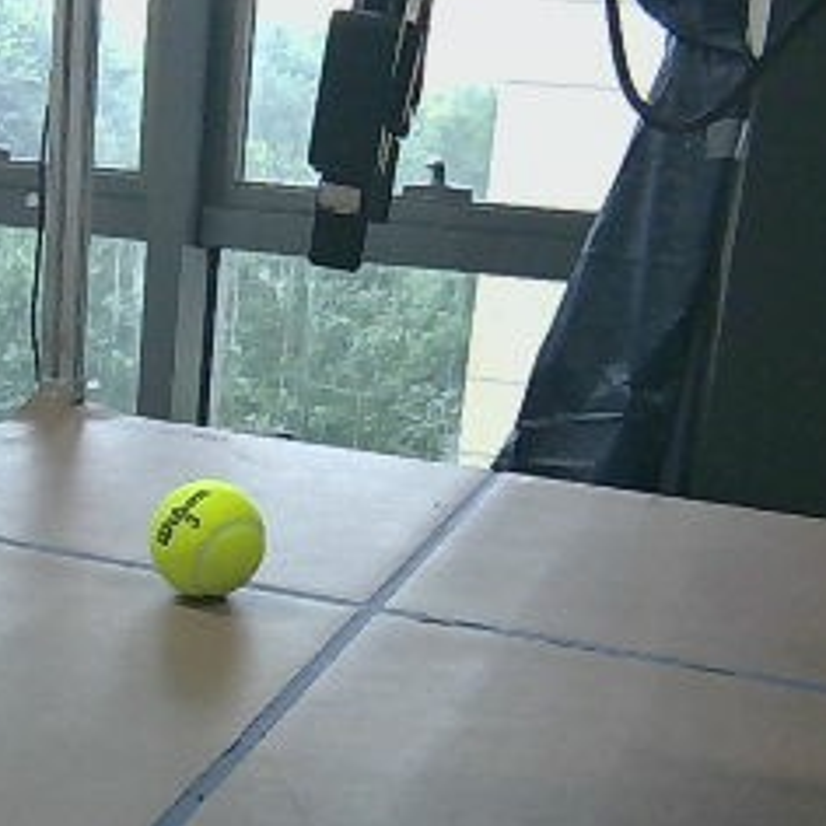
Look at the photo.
Q: the ball at (208,533), width
A: 6.4 centimeters
Q: In this picture, how far from the camera is the ball at (208,533)?
A: 91.9 centimeters
